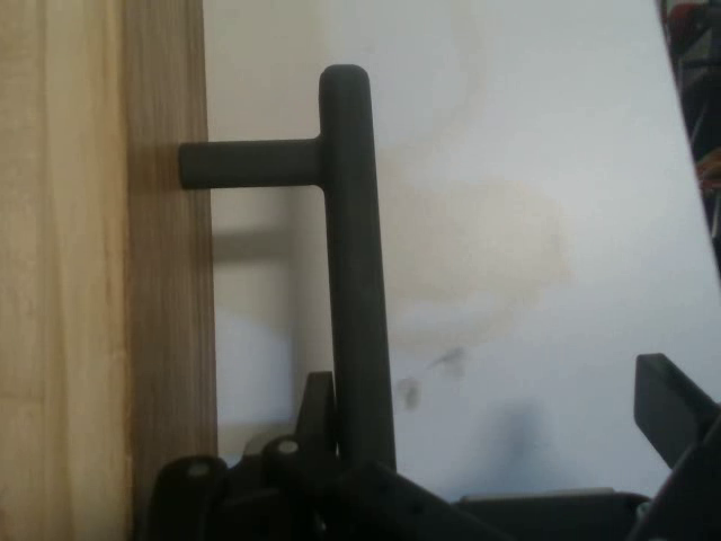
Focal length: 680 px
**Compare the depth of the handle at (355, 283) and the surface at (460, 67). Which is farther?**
The surface at (460, 67) lies farther out.

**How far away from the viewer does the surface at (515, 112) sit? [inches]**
I'd estimate 11 in.

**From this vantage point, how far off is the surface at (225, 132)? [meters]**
0.27 m, roughly.

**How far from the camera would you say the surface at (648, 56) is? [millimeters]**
It's roughly 284 mm from the lens.

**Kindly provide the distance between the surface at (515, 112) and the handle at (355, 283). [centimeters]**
roughly 14 cm

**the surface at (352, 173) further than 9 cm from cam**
yes

